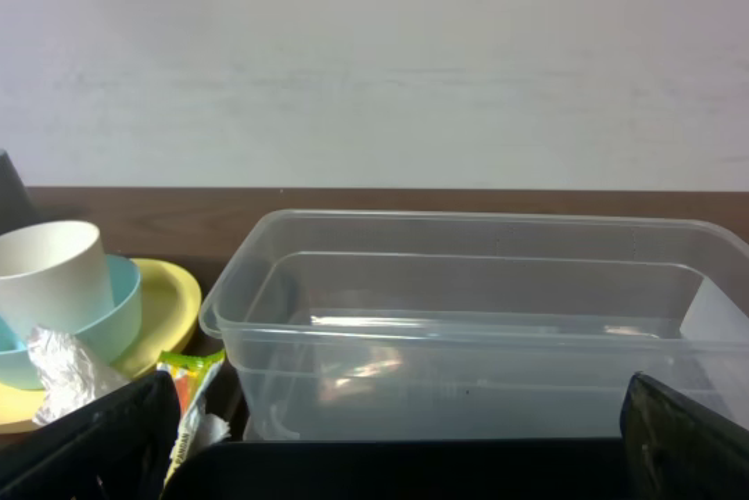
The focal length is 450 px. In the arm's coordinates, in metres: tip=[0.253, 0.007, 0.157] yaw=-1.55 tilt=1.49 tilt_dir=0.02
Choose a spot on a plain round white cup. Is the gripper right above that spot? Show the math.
Plain round white cup: pixel (47, 277)
Going straight down, the gripper lands: below the picture
Error right in the picture ~ -0.223 m
Error up in the picture ~ 0.170 m
Picture right, in the arm's axes = (cos(yaw), sin(yaw)) = (cos(-1.55), sin(-1.55)) = (0.021, -1.000)
Picture up, in the arm's axes = (-sin(yaw), cos(yaw)) = (1.000, 0.021)
Move = error right * picture right + error up * picture up = -0.223 * (0.021, -1.000) + 0.170 * (1.000, 0.021) = (0.165, 0.227) m
New position = tip + move = (0.253, 0.007) + (0.165, 0.227) = (0.418, 0.234) m
Length of the move = sqrt(0.165**2 + 0.227**2) = 0.281 m
Lined up (within 0.02 m)? 0.281 >= 0.02, so no
